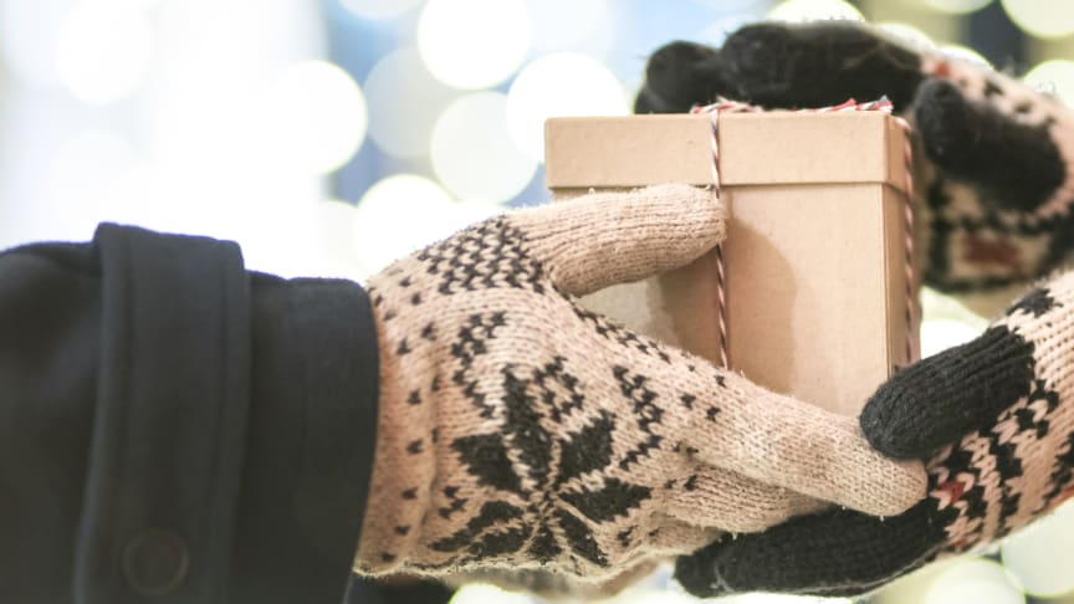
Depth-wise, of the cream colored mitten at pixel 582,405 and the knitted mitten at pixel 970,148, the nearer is the cream colored mitten.
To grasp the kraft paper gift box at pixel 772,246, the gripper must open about 0.099 meters.
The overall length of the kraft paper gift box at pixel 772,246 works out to 0.147 meters.
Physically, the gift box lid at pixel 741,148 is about 0.125 meters in length.
